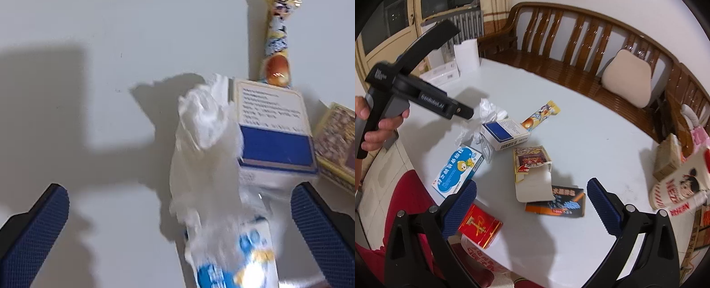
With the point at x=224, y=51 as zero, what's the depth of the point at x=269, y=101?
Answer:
about -0.033 meters
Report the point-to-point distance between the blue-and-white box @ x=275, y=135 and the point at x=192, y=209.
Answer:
about 0.075 meters
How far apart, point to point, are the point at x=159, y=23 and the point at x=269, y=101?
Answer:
about 0.122 meters
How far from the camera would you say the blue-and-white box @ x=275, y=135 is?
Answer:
about 0.184 meters
